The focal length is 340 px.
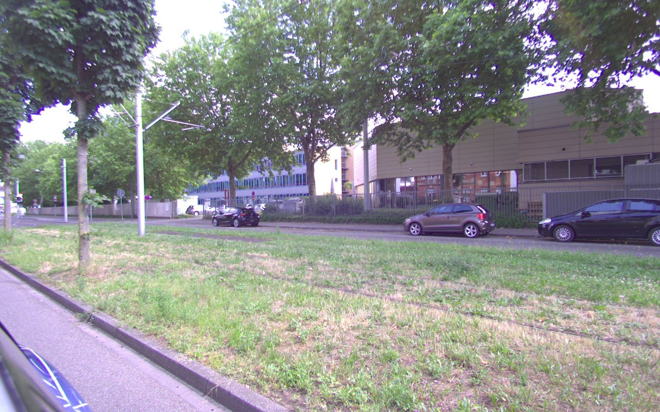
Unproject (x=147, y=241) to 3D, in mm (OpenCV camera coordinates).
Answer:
(-7488, 1437, 14017)

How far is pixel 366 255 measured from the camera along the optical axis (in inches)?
357

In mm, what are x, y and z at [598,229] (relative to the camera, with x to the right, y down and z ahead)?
(8856, 752, 11507)

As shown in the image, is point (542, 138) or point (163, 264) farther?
point (542, 138)

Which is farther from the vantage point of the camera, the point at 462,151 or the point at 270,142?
the point at 270,142

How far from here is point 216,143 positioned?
31175mm

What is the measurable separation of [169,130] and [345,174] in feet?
121

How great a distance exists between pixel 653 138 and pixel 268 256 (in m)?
18.6

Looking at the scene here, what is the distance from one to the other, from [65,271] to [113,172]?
40.2m

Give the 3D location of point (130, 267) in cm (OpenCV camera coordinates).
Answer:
(-461, 138, 790)

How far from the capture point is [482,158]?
25.2m

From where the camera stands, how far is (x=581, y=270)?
6.65 meters

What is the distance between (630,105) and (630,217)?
3.59m

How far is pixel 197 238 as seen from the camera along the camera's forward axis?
619 inches

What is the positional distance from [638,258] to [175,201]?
4893 cm

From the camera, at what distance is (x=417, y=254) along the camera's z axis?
9157 millimetres

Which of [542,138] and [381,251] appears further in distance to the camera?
[542,138]

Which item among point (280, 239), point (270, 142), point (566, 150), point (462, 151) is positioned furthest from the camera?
point (270, 142)

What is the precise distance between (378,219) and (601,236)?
12.1m

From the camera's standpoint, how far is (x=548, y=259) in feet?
26.1

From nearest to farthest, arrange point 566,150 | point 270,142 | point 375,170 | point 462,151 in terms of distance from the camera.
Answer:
point 566,150 → point 462,151 → point 270,142 → point 375,170

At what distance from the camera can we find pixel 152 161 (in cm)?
4388

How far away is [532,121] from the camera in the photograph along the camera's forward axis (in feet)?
76.1
